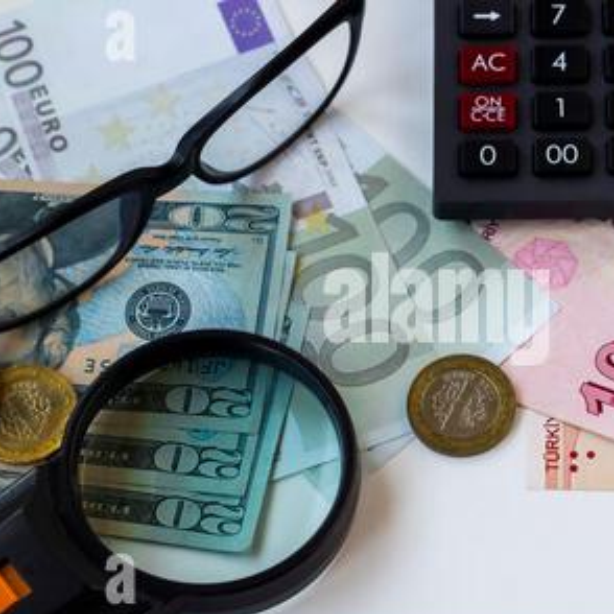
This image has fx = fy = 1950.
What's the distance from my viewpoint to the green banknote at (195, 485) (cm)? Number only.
45.5
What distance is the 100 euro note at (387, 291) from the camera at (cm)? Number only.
47.5
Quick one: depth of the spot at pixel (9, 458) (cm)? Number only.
45.9
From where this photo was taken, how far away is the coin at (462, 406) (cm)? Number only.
46.1
